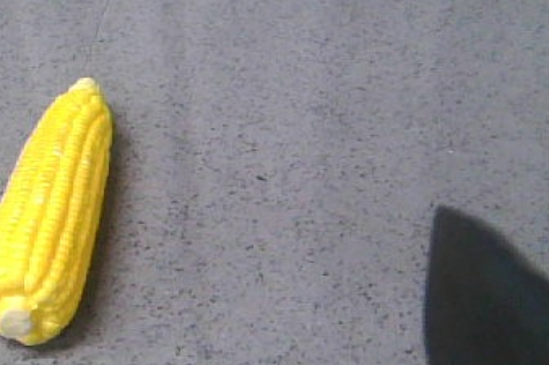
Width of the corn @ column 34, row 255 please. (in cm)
Roughly 4.5 cm.
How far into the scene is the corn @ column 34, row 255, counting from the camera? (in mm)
Close to 345 mm.
